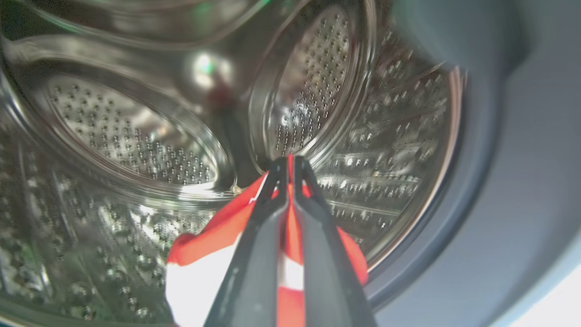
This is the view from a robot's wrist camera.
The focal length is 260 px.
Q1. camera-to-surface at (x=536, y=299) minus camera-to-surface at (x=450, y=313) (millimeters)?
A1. My estimate is -49 mm.

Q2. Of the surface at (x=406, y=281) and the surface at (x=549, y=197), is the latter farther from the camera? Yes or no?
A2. No.

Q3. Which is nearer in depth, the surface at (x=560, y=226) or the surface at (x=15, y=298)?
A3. It's the surface at (x=560, y=226).

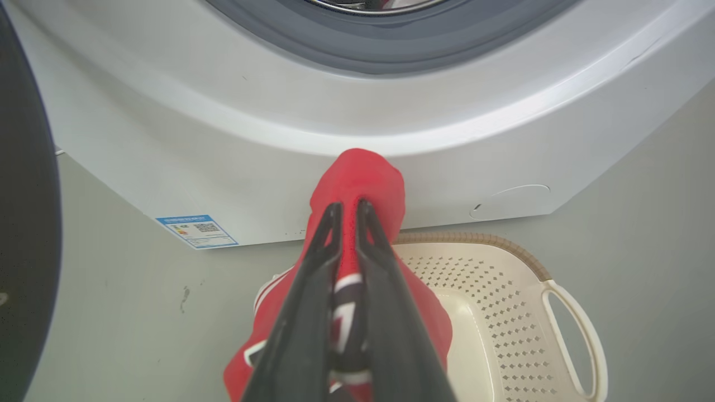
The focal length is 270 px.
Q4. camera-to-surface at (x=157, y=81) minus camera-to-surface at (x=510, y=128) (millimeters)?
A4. My estimate is -61 mm.

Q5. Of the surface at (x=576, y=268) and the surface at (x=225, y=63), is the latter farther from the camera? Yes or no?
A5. No.

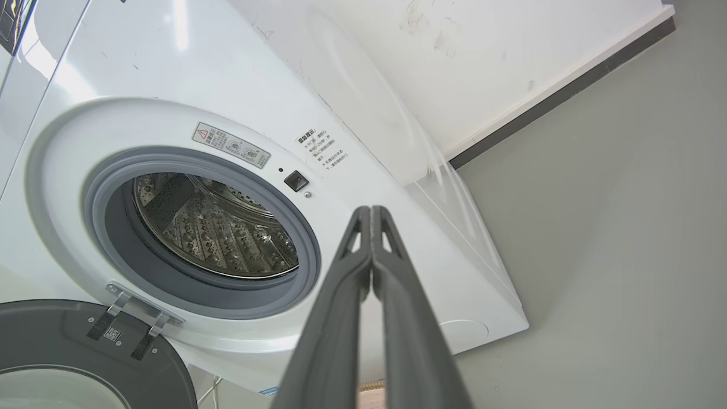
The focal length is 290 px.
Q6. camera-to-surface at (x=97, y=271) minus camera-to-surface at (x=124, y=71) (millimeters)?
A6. My estimate is 216 mm.

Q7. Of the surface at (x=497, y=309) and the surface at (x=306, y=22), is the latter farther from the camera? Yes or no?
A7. No.

